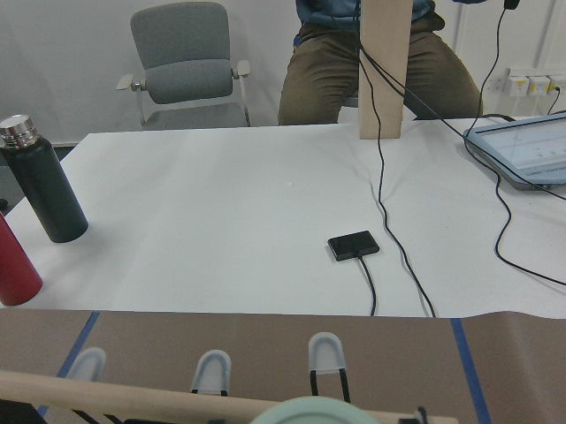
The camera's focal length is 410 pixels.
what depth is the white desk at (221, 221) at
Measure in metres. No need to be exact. The distance from the camera to the white desk at (221, 221) is 0.77 m.
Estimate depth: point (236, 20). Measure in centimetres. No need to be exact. The distance from the camera to point (236, 20) is 204 cm.
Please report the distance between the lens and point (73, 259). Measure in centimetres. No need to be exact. The distance between the lens and point (73, 259) is 72 cm.
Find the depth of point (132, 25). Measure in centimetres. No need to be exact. From the viewpoint of this photo, point (132, 25) is 186 cm away.
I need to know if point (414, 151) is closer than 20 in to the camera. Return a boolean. false
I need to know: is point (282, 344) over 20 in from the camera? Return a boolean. false
